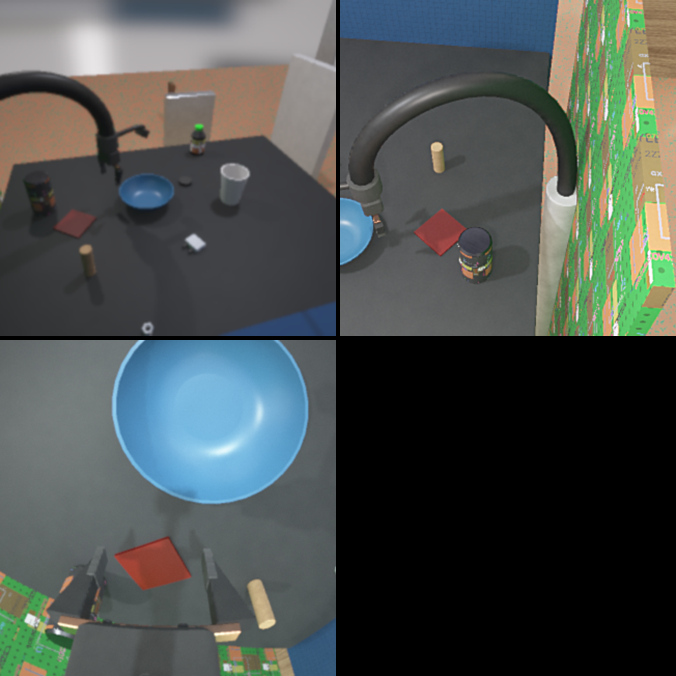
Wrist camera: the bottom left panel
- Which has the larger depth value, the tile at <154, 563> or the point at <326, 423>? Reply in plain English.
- In this photo, of the tile at <154, 563> and the point at <326, 423>, the more distant one is the tile at <154, 563>.
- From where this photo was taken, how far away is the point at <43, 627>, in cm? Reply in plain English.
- The distance from the camera to the point at <43, 627> is 36.1 cm.
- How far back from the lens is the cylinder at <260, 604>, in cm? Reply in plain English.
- The distance between the camera and the cylinder at <260, 604> comes out to 27.2 cm.
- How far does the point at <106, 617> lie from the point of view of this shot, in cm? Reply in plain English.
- The point at <106, 617> sits 38.5 cm from the camera.
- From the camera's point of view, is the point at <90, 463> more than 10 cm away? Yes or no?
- Yes
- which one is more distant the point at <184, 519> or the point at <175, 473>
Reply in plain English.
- In terms of distance to the camera, between the point at <184, 519> and the point at <175, 473> the larger belongs to the point at <184, 519>.
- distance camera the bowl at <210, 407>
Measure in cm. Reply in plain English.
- The distance between the lens and the bowl at <210, 407> is 18.4 cm.
